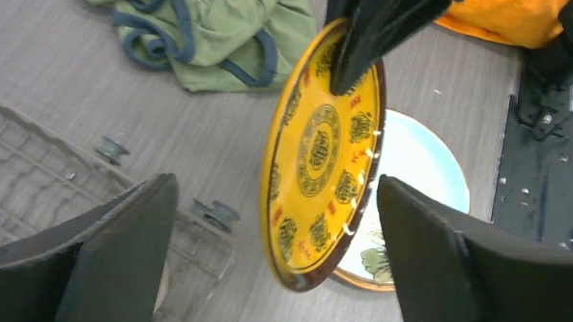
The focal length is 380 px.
If each half of the frame held a separate inventory, which half's inventory, left or right, would contain the dish rack located at [36, 180]?
Answer: left
If you counted objects on each side of the photo's vertical midline, which side's count, left or right, would leave out the dish rack located at [36, 180]?
Answer: right
